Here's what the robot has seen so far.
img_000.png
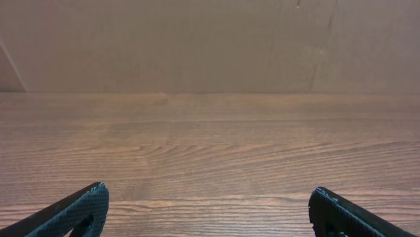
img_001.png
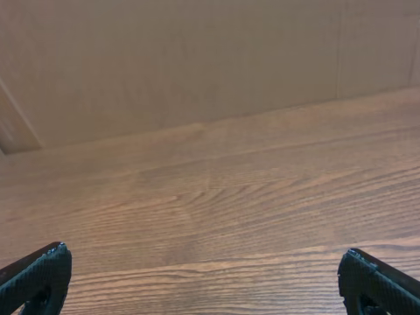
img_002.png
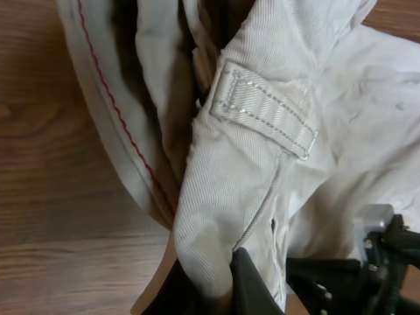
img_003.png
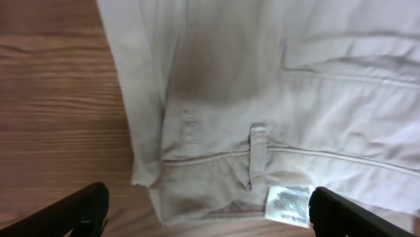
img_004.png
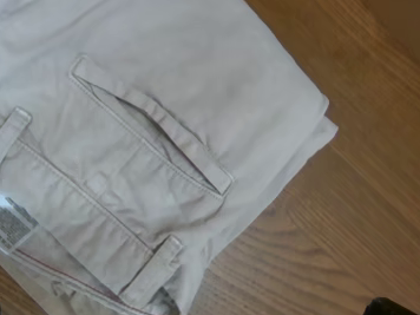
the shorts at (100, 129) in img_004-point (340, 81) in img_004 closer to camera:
The shorts at (100, 129) in img_004.
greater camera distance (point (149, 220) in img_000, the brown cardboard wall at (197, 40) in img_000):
The brown cardboard wall at (197, 40) in img_000.
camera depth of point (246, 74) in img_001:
56.0 cm.
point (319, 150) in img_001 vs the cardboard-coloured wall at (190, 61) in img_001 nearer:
Point (319, 150) in img_001.
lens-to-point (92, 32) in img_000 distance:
50.1 cm.
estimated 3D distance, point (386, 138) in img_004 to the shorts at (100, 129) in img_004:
30.6 cm.
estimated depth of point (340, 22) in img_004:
42.6 cm.
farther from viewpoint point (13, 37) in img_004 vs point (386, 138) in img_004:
Point (386, 138) in img_004.
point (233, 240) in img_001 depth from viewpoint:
31.6 cm.
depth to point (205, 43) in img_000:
54.3 cm.
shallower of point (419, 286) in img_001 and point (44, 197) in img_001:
Point (419, 286) in img_001.
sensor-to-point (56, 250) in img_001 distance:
8.7 cm.
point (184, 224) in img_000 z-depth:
26.2 cm.
